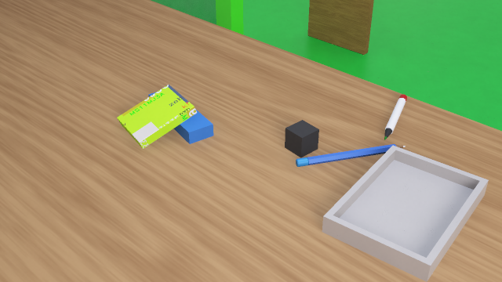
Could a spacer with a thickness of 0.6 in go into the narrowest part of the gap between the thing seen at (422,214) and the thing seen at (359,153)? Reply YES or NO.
NO.
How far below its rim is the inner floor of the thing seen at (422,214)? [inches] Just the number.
0.6
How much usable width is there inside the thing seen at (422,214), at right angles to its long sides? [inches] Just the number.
3.9
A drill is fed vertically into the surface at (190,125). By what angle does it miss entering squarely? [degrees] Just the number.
0
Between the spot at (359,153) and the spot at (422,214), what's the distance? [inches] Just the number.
4.7
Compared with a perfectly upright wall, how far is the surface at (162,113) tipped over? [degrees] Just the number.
72
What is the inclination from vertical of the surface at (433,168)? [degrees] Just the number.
2
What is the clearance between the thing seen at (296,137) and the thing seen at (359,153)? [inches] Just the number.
0.4
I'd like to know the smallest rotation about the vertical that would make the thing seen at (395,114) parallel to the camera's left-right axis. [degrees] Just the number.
66
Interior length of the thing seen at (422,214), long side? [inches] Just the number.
5.7
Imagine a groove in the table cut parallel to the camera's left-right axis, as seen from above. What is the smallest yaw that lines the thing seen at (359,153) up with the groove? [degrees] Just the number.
14
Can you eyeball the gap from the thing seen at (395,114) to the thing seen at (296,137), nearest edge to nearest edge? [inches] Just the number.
3.3
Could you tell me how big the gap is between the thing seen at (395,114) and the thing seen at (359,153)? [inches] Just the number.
0.5
